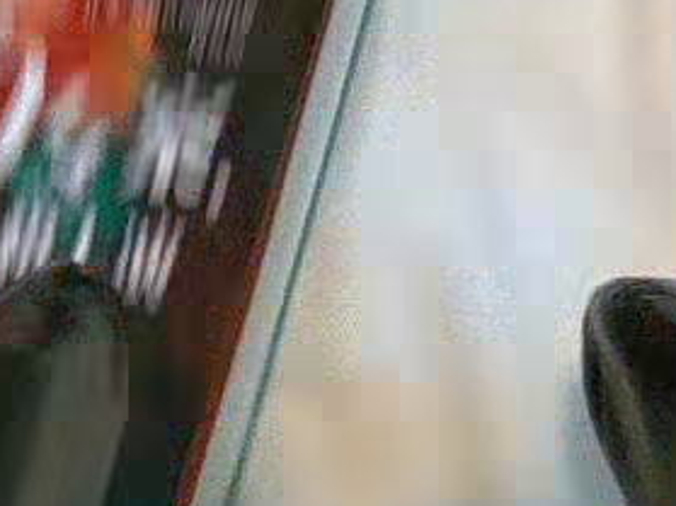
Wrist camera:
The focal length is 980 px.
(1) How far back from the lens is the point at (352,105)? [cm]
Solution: ~14.9 centimetres
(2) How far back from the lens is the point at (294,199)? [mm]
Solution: ~138 millimetres
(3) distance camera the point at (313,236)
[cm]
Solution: ~13.9 centimetres
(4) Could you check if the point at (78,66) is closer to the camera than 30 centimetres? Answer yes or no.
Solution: yes
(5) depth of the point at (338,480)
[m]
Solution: ~0.122 metres
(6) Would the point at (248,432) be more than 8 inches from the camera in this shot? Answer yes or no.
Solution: no
